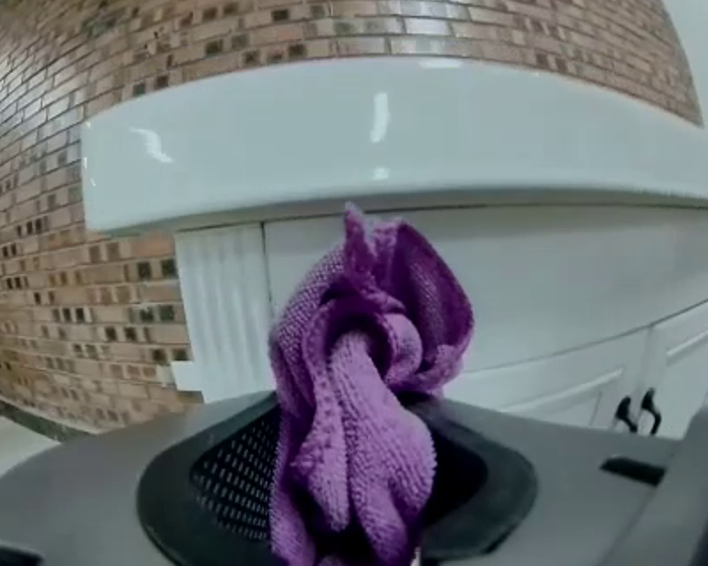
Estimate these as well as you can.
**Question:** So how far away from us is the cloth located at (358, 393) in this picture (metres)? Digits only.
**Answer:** 0.075

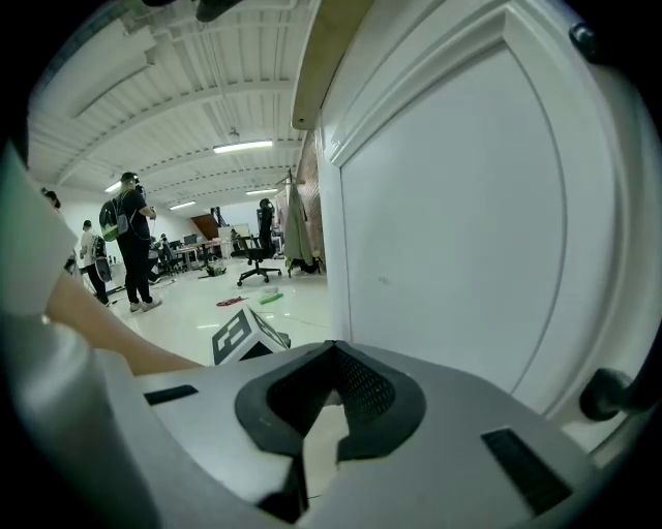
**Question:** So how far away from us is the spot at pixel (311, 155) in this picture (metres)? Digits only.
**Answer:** 2.197

